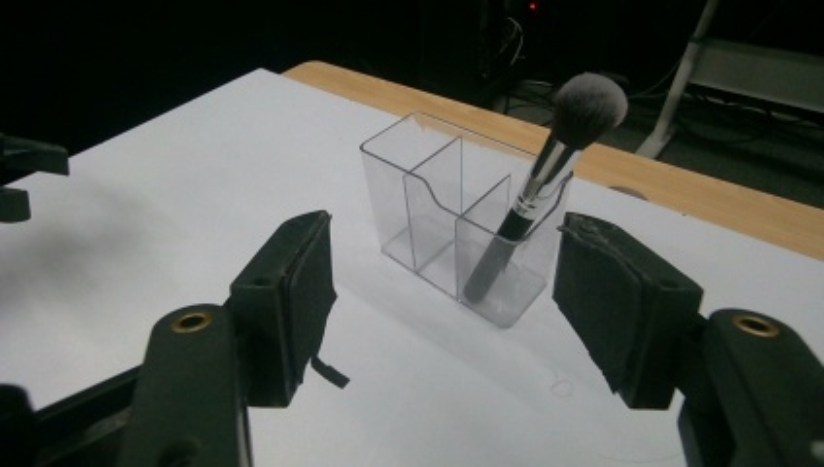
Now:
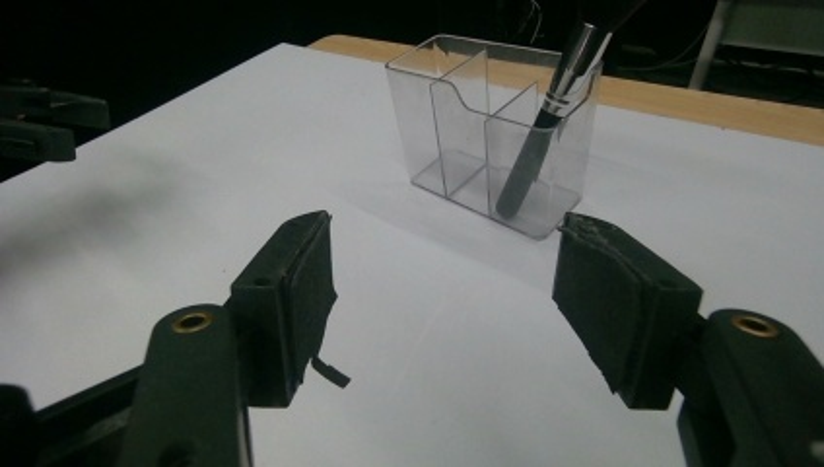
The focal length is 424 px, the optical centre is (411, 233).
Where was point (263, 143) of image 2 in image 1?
[233, 187]
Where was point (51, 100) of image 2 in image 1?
[5, 147]
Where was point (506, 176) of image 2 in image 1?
[474, 270]
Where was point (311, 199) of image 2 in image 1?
hidden
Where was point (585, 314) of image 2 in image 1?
on the gripper
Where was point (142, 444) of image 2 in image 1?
on the gripper
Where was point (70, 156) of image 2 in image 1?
[25, 216]
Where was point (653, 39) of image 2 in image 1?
[628, 70]
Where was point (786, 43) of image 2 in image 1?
[747, 88]
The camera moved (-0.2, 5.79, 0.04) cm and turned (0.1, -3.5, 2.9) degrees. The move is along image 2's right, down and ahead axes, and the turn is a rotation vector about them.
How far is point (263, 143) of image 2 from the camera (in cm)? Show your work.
Match in image 1: (233, 187)
Lens distortion: small
With the camera's turn undone = (233, 187) rotated by (-0.1, 3.5, -2.9) degrees = (261, 197)
Parallax in y = 197 - 143 = 54 px
Pixels from centre = 197 - 233 = -36 px
Depth = (focal length * move down - pixels from centre * move ahead) / parallax = (424 * 5.79 - (-36) * 0.04) / 54 = (2454.96 - (-1.44)) / 54 = 2456.4 / 54 = 45.5 cm
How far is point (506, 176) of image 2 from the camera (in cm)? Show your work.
Match in image 1: (474, 270)
Lens distortion: small
With the camera's turn undone = (474, 270) rotated by (-0.1, 3.5, -2.9) degrees = (503, 267)
Parallax in y = 267 - 176 = 91 px
Pixels from centre = 267 - 233 = 34 px
Depth = (focal length * move down - pixels from centre * move ahead) / parallax = (424 * 5.79 - 34 * 0.04) / 91 = (2454.96 - 1.36) / 91 = 2453.6 / 91 = 27.0 cm
